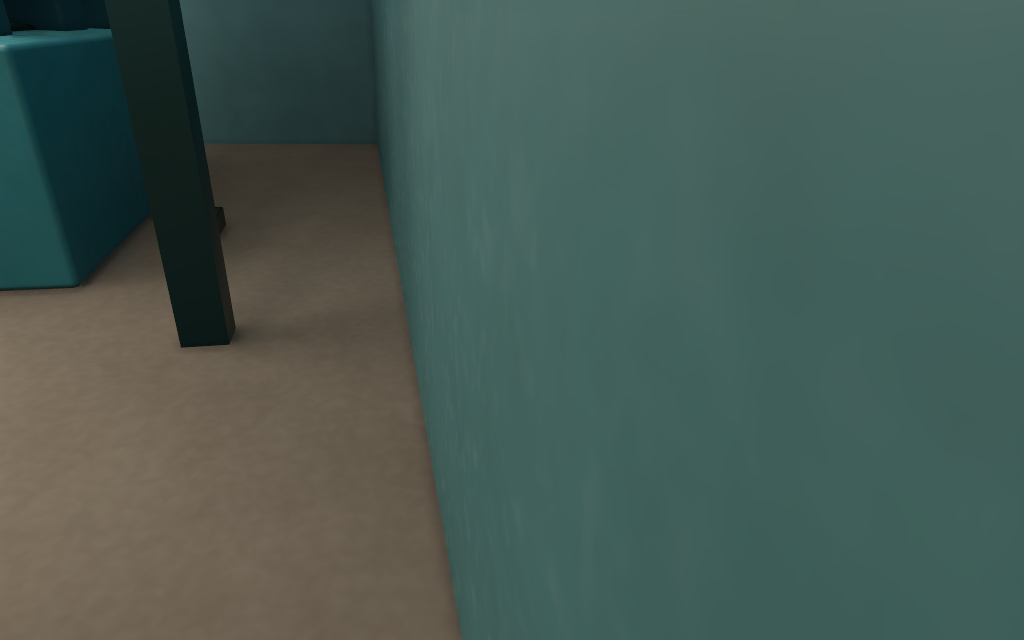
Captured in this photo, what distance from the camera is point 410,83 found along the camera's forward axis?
5.982 feet

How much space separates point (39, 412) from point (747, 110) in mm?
2453

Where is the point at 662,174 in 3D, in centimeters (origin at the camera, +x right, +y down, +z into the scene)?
(7.8, -7.5, 31.7)

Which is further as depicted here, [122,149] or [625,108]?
[122,149]

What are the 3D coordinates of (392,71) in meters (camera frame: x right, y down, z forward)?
(-0.533, -1.108, 2.734)

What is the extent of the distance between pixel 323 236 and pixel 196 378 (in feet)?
5.33

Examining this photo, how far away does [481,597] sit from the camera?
1.03 m

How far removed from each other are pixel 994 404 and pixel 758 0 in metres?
0.17

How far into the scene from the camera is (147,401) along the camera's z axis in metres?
2.10

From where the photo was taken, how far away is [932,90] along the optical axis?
16.5 cm

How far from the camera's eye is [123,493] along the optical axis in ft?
5.60

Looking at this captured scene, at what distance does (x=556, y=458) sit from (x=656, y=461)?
20.5 cm

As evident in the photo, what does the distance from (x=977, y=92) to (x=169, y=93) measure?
93.51 inches

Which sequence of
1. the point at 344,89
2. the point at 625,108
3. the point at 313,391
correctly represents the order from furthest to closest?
the point at 344,89
the point at 313,391
the point at 625,108

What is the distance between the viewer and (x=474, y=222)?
34.64 inches

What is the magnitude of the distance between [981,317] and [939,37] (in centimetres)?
7.5

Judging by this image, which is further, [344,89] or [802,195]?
[344,89]

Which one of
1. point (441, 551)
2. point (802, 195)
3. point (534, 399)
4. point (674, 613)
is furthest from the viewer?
point (441, 551)

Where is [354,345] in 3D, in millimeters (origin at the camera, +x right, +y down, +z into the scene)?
(-647, 105, 2518)

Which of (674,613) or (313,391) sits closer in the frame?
(674,613)

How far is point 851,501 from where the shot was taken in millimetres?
202

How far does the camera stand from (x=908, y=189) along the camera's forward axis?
0.17m

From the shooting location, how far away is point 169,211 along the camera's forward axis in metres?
2.20
